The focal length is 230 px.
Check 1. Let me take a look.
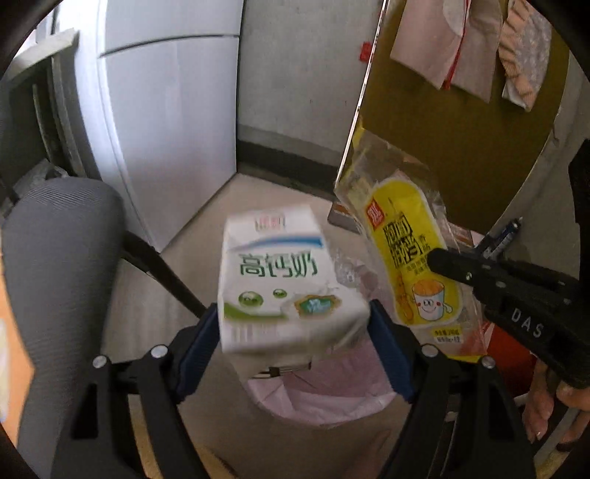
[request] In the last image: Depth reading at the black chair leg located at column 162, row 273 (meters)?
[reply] 0.189
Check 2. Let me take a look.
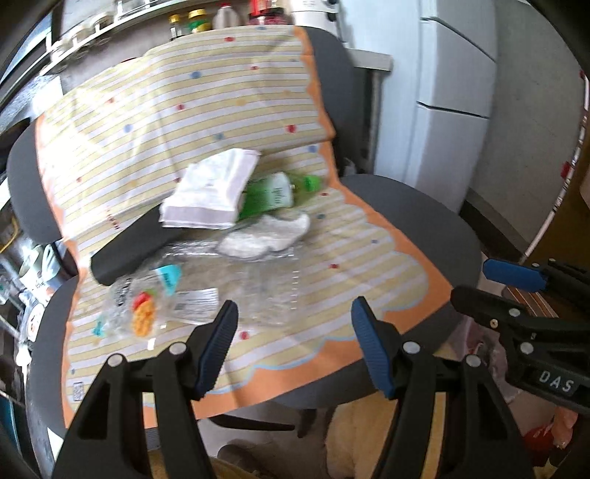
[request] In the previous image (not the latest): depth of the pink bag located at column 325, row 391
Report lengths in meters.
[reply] 0.290
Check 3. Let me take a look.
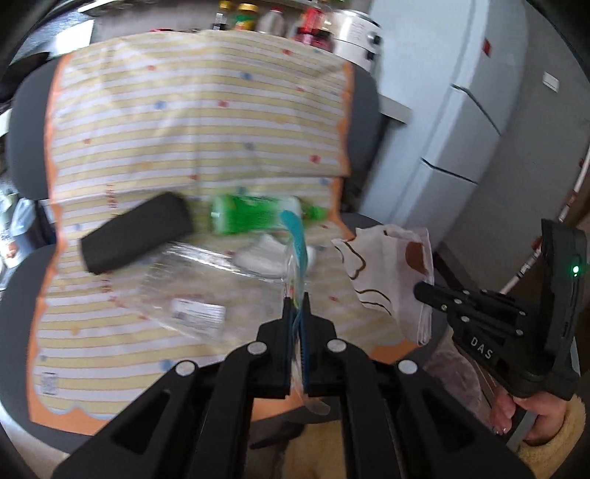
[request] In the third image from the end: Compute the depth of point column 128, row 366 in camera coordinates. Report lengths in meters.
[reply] 0.061
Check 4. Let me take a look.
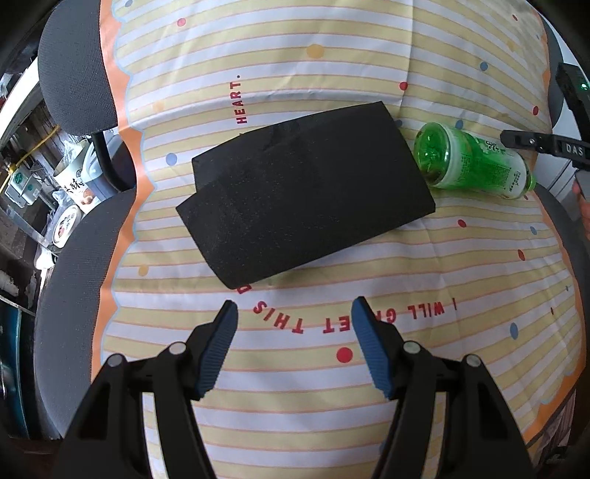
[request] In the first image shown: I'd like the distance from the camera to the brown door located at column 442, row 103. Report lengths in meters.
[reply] 0.453
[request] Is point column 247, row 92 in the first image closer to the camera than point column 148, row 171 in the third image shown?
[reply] no
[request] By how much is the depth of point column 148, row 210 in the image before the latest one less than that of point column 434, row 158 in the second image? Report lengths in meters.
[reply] 0.280
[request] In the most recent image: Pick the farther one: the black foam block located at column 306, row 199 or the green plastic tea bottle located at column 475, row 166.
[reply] green plastic tea bottle
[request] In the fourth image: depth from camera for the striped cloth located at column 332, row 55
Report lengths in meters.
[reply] 0.135
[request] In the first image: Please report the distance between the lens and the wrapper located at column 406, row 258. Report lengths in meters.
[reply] 0.169
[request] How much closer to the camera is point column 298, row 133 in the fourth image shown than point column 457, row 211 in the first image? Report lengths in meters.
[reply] 0.561
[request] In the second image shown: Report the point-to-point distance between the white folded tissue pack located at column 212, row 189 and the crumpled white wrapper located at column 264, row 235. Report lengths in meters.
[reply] 0.116
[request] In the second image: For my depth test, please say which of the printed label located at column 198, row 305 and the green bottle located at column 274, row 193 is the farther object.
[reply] green bottle
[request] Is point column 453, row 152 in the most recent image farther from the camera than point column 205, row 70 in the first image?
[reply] no
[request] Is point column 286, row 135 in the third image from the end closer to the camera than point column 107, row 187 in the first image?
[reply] no
